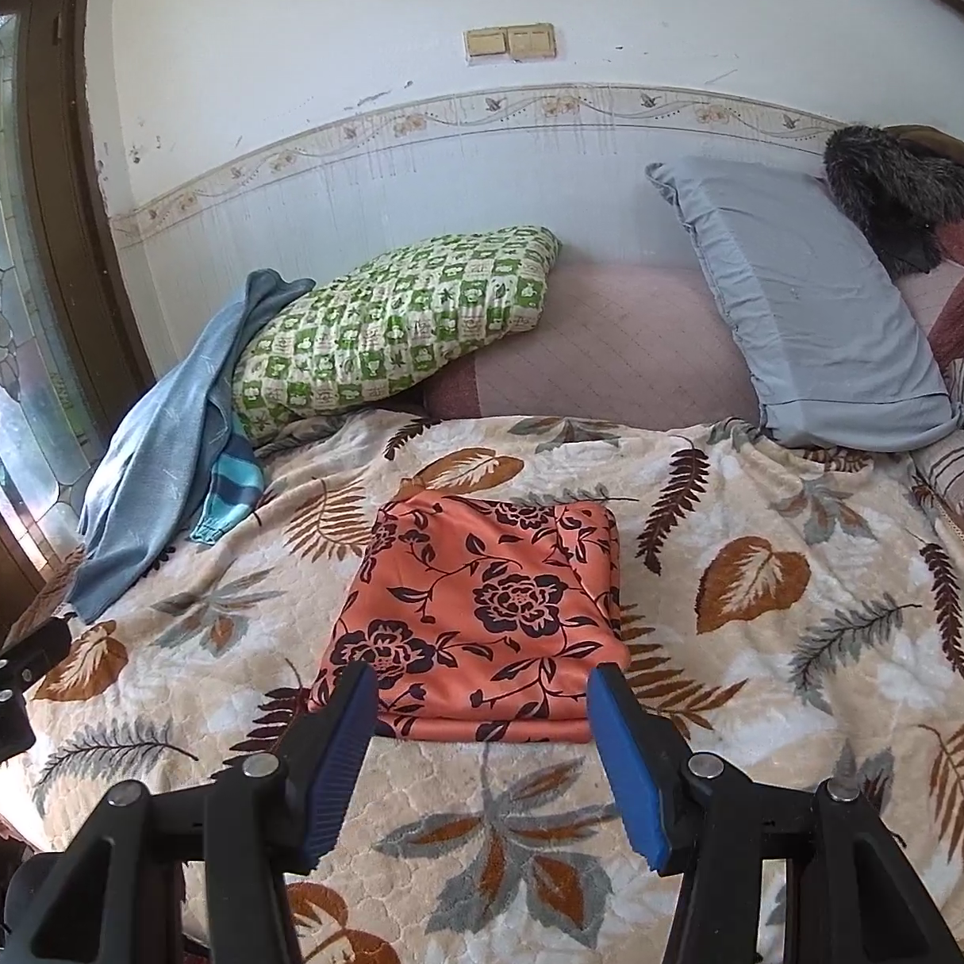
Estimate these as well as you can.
If the left and right halves of the photo were swapped, would the part of the grey pillow seen at (x=841, y=362) end up in the left half?
yes
Would a gripper nudging the grey pillow seen at (x=841, y=362) straight to the image's vertical midline push it left or right?
left
